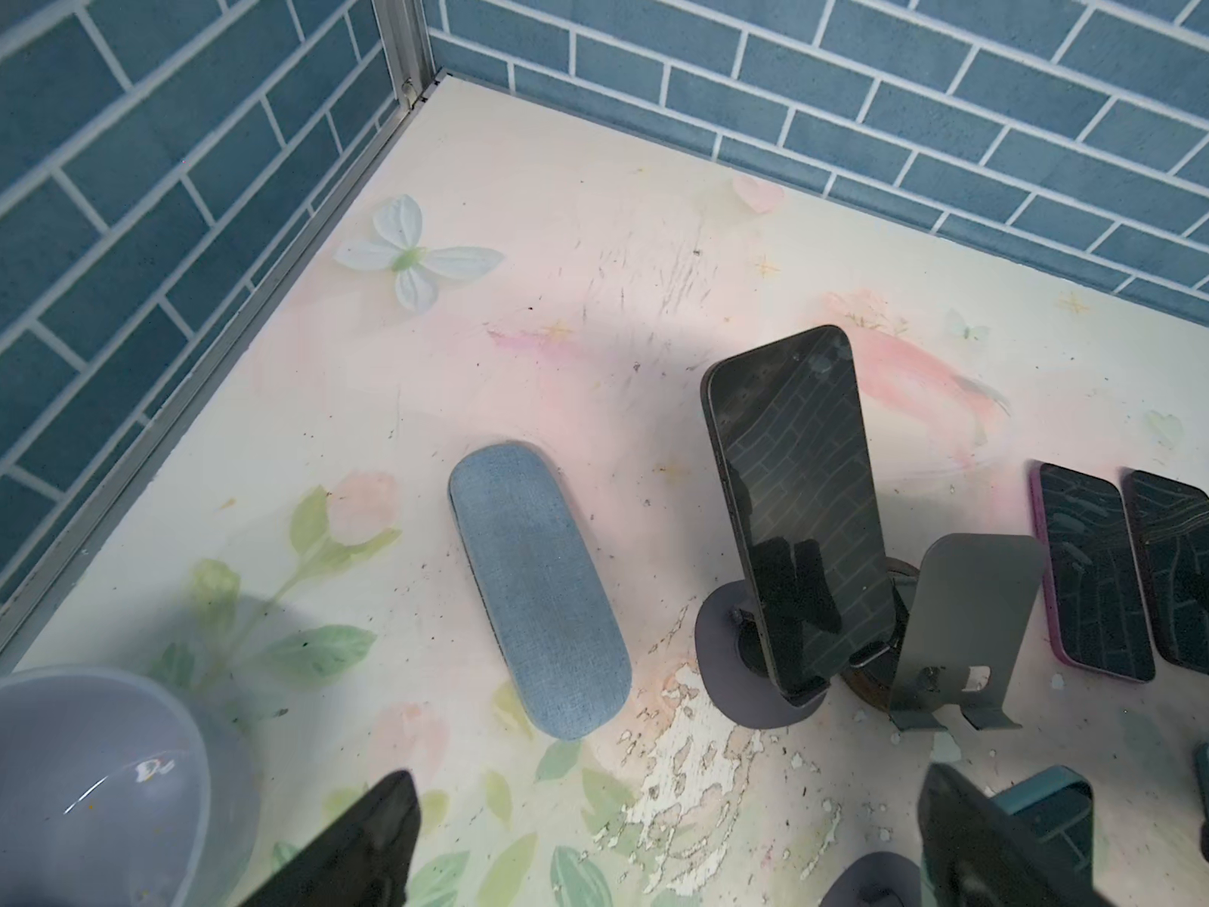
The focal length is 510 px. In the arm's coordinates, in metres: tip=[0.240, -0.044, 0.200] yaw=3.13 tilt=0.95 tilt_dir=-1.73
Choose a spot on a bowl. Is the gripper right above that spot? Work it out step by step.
Bowl: pixel (107, 785)
Where the gripper would land: (584, 779)
Gap right in the picture ≈ -0.212 m
Gap up in the picture ≈ 0.001 m
Picture right, in the arm's axes = (cos(yaw), sin(yaw)) = (cos(3.13), sin(3.13)) = (-1.000, 0.012)
Picture up, in the arm's axes = (-sin(yaw), cos(yaw)) = (-0.012, -1.000)
Move = gap right × picture right + gap up × picture up = -0.212 × (-1.000, 0.012) + 0.001 × (-0.012, -1.000) = (0.212, -0.004) m
New position = tip + move = (0.240, -0.044) + (0.212, -0.004) = (0.452, -0.048) m
Length of the move = √(0.212² + (-0.004)²) = 0.212 m
Lined up (within 0.02 m)? 0.212 ≥ 0.02, so no
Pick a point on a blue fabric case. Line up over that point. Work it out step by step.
Blue fabric case: pixel (556, 628)
Where the gripper would land: (584, 779)
Gap right in the picture ≈ -0.022 m
Gap up in the picture ≈ 0.066 m
Picture right, in the arm's axes = (cos(yaw), sin(yaw)) = (cos(3.13), sin(3.13)) = (-1.000, 0.012)
Picture up, in the arm's axes = (-sin(yaw), cos(yaw)) = (-0.012, -1.000)
Move = gap right × picture right + gap up × picture up = -0.022 × (-1.000, 0.012) + 0.066 × (-0.012, -1.000) = (0.021, -0.066) m
New position = tip + move = (0.240, -0.044) + (0.021, -0.066) = (0.261, -0.110) m
Length of the move = √(0.021² + (-0.066)²) = 0.069 m
Lined up already (within 0.02 m)? 0.069 ≥ 0.02, so no
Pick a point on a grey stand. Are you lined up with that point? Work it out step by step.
Grey stand: pixel (742, 691)
Where the gripper would land: (584, 779)
Gap right in the picture ≈ 0.089 m
Gap up in the picture ≈ 0.042 m
Picture right, in the arm's axes = (cos(yaw), sin(yaw)) = (cos(3.13), sin(3.13)) = (-1.000, 0.012)
Picture up, in the arm's axes = (-sin(yaw), cos(yaw)) = (-0.012, -1.000)
Move = gap right × picture right + gap up × picture up = 0.089 × (-1.000, 0.012) + 0.042 × (-0.012, -1.000) = (-0.090, -0.041) m
New position = tip + move = (0.240, -0.044) + (-0.090, -0.041) = (0.150, -0.085) m
Length of the move = √((-0.090)² + (-0.041)²) = 0.099 m
Lined up (within 0.02 m)? 0.099 ≥ 0.02, so no
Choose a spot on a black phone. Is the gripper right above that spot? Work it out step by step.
Black phone: pixel (1089, 590)
Where the gripper would land: (584, 779)
Gap right in the picture ≈ 0.352 m
Gap up in the picture ≈ 0.108 m
Picture right, in the arm's axes = (cos(yaw), sin(yaw)) = (cos(3.13), sin(3.13)) = (-1.000, 0.012)
Picture up, in the arm's axes = (-sin(yaw), cos(yaw)) = (-0.012, -1.000)
Move = gap right × picture right + gap up × picture up = 0.352 × (-1.000, 0.012) + 0.108 × (-0.012, -1.000) = (-0.353, -0.104) m
New position = tip + move = (0.240, -0.044) + (-0.353, -0.104) = (-0.113, -0.148) m
Length of the move = √((-0.353)² + (-0.104)²) = 0.368 m
Lined up (within 0.02 m)? 0.368 ≥ 0.02, so no
